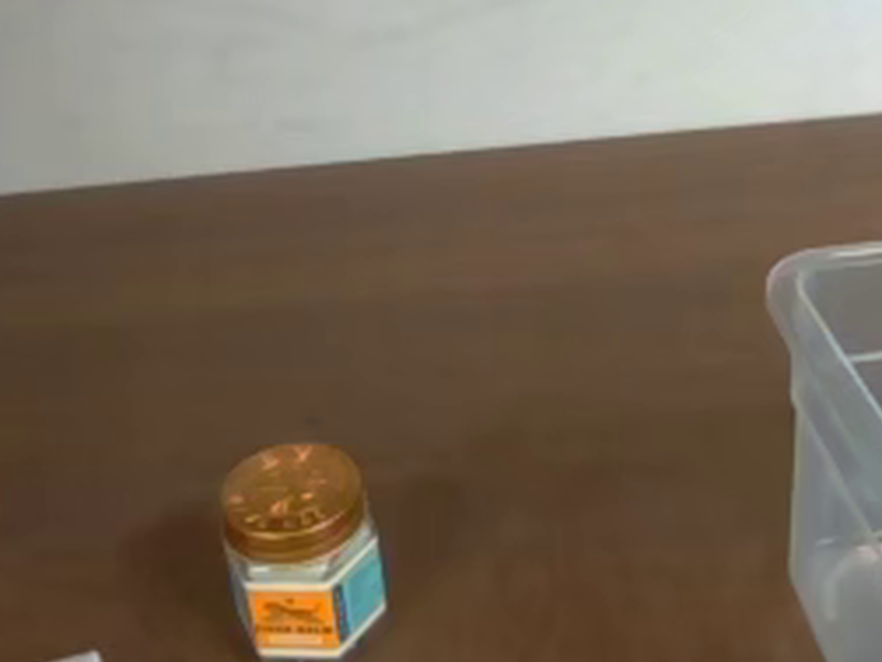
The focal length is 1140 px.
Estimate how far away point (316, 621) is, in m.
0.303
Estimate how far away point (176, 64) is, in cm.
59.3
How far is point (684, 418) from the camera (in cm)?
40.3
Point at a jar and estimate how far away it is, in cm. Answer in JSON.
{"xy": [292, 499], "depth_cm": 29.8}
